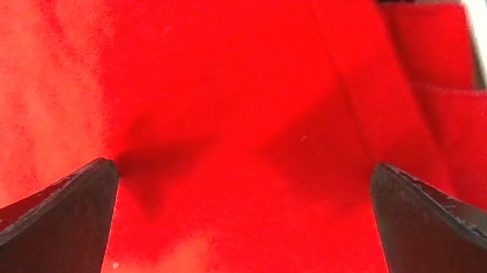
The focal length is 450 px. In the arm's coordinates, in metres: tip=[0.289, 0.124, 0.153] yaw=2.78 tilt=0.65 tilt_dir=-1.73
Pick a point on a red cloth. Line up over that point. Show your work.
Red cloth: at (167, 15)
Spot straight below the gripper: (245, 166)
Error right in the picture ≈ -0.025 m
Error up in the picture ≈ 0.052 m
Picture right, in the arm's axes = (cos(yaw), sin(yaw)) = (cos(2.78), sin(2.78)) = (-0.935, 0.354)
Picture up, in the arm's axes = (-sin(yaw), cos(yaw)) = (-0.354, -0.935)
Move = error right * picture right + error up * picture up = -0.025 * (-0.935, 0.354) + 0.052 * (-0.354, -0.935) = (0.005, -0.057) m
Goal = tip + move = (0.289, 0.124) + (0.005, -0.057) = (0.294, 0.067) m
Distance to move = sqrt(0.005^2 + (-0.057)^2) = 0.057 m
Lined up before moving (within 0.02 m)? 0.057 >= 0.02, so no
